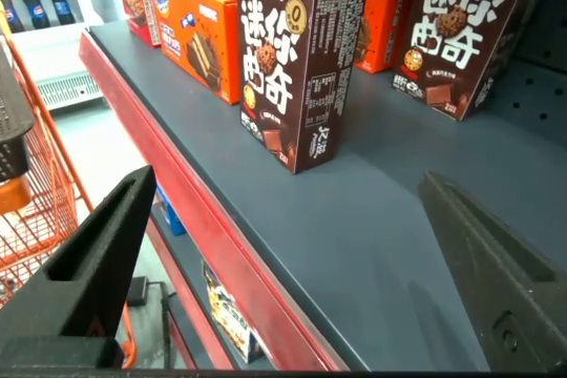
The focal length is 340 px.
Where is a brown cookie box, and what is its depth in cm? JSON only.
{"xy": [292, 85], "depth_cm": 26.9}
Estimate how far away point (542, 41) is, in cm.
32.0
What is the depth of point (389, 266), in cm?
23.8
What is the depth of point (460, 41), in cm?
33.3
